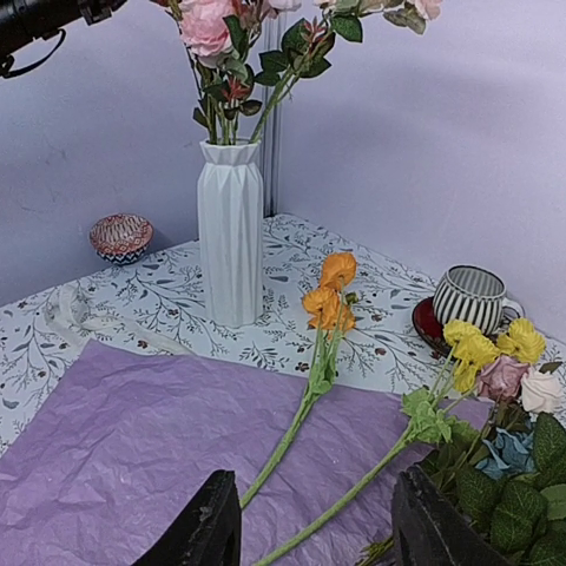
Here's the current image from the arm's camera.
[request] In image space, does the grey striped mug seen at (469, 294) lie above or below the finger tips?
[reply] Above
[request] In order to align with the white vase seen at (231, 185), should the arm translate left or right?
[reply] Left
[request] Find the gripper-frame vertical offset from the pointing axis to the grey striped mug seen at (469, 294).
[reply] Down 13.2 centimetres
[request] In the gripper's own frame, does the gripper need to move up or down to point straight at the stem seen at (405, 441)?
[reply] Down
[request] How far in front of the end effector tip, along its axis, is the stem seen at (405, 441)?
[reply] 18.9 centimetres
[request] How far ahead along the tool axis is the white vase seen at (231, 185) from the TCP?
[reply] 37.6 centimetres
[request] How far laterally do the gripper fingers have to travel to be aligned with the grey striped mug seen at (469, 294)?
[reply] Right 20.1 centimetres
